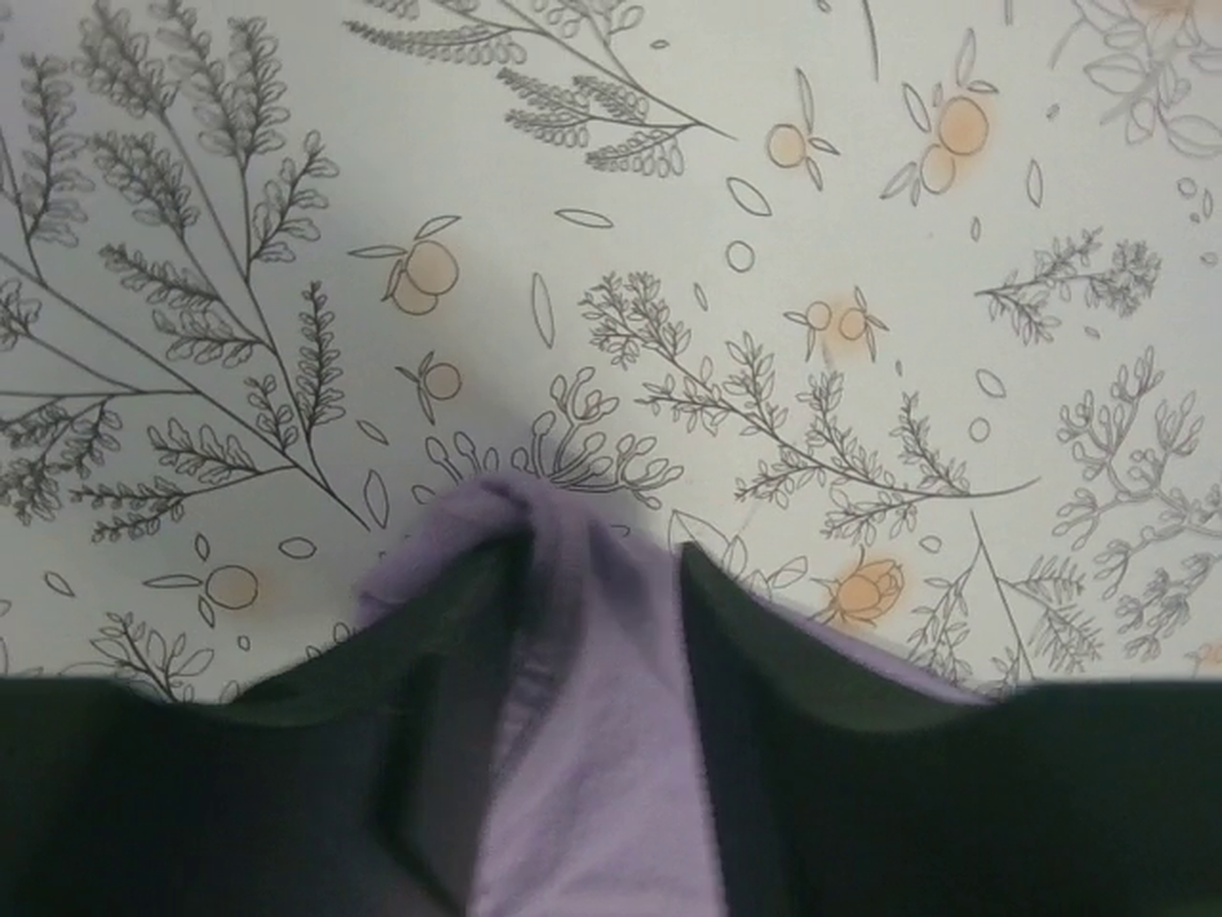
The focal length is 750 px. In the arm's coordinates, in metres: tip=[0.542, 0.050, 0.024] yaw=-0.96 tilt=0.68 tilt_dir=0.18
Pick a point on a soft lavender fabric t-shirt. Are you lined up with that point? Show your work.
Soft lavender fabric t-shirt: pixel (600, 820)
Going straight down, the gripper lands at: (583, 549)
Gap right in the picture: about 0.003 m
Gap up in the picture: about -0.066 m
Picture right, in the arm's axes = (cos(yaw), sin(yaw)) = (cos(-0.96), sin(-0.96)) = (0.574, -0.819)
Picture up, in the arm's axes = (-sin(yaw), cos(yaw)) = (0.819, 0.574)
Move = gap right * picture right + gap up * picture up = 0.003 * (0.574, -0.819) + (-0.066) * (0.819, 0.574) = (-0.052, -0.040) m
New position = tip + move = (0.542, 0.050) + (-0.052, -0.040) = (0.490, 0.010) m
Length of the move = sqrt((-0.052)^2 + (-0.040)^2) = 0.066 m
Lined up (within 0.02 m)? 0.066 >= 0.02, so no
